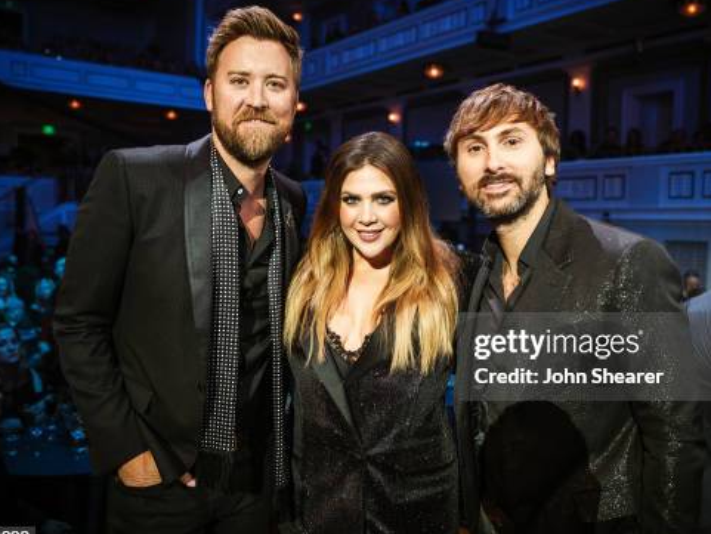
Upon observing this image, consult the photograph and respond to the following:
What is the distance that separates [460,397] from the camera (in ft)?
5.79

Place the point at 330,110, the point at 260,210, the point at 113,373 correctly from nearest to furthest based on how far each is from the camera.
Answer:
1. the point at 113,373
2. the point at 260,210
3. the point at 330,110

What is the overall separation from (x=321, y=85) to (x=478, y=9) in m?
5.51

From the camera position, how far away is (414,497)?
5.80 ft

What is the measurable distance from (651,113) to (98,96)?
1365 centimetres

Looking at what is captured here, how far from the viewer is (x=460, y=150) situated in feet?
6.02

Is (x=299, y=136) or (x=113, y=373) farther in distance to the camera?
(x=299, y=136)

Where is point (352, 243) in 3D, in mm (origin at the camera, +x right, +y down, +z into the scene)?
(-10, -82, 2032)

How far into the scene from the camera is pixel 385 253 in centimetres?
209

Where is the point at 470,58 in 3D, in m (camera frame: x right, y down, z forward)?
(2.50, -4.51, 12.56)

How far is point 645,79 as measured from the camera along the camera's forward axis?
413 inches

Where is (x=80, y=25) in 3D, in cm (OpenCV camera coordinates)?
(-923, -810, 1993)

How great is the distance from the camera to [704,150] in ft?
27.7

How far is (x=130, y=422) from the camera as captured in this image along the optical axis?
1603 millimetres

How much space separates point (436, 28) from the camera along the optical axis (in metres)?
12.1

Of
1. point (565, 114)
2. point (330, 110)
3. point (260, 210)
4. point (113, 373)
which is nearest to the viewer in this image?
point (113, 373)

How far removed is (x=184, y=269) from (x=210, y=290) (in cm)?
9

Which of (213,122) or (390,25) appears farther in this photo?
(390,25)

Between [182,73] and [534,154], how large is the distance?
1750 cm

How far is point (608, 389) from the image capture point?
1615mm

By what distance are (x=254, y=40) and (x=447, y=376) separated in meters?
1.17

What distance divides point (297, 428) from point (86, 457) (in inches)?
74.5

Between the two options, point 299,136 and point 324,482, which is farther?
point 299,136
